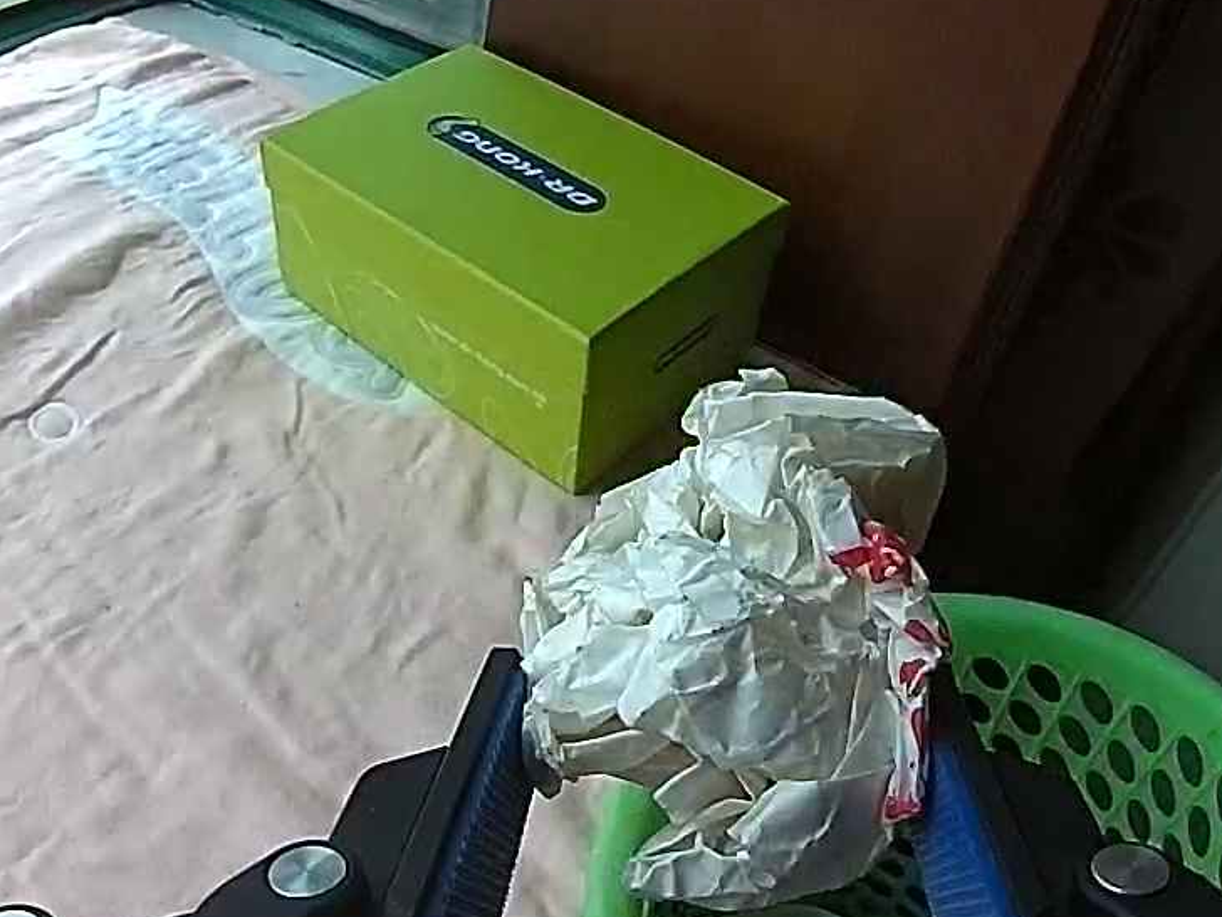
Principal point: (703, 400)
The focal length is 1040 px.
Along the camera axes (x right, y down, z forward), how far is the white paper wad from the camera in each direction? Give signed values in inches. (0.1, 0.9, 3.9)
